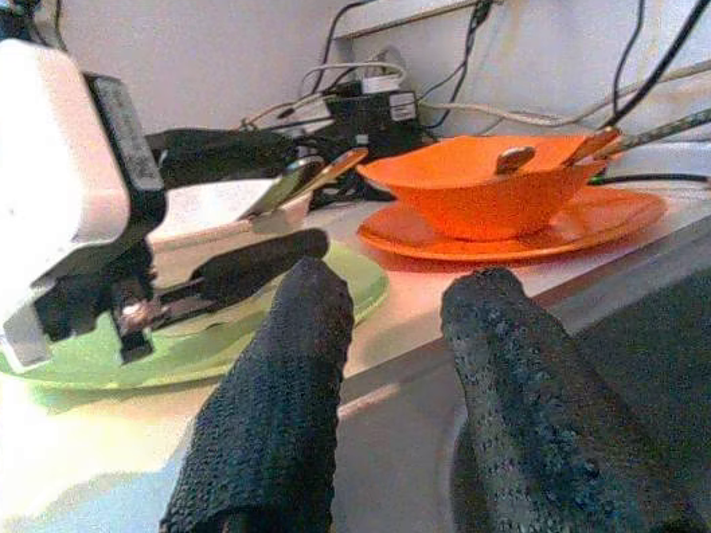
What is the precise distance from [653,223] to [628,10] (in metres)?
0.243

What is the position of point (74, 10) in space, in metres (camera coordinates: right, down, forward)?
(-0.354, -0.324, 0.672)

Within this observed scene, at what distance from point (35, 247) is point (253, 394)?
81 mm

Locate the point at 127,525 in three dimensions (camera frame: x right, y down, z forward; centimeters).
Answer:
(-7.1, 8.1, 17.3)

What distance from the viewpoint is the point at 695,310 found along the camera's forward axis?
31.2cm

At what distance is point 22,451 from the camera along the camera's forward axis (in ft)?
0.719

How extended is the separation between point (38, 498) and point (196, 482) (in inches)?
6.60

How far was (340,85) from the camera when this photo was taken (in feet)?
2.483

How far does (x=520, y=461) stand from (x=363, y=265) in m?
0.296

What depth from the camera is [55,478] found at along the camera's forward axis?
0.200 meters

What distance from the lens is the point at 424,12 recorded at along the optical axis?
0.699m

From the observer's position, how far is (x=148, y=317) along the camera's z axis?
183mm

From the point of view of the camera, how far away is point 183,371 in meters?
0.243

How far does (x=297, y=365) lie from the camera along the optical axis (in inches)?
2.92

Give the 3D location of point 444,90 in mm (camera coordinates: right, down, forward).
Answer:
(119, -237, 715)

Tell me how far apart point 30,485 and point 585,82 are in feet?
1.799

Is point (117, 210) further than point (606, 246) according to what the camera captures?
No

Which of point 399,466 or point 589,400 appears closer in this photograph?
point 589,400

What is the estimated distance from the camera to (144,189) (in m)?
0.128

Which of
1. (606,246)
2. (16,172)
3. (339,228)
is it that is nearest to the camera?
(16,172)

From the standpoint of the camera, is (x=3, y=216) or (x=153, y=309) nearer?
(x=3, y=216)

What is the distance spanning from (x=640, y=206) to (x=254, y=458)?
0.387m

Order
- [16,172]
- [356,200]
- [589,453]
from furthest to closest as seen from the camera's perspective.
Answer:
1. [356,200]
2. [16,172]
3. [589,453]
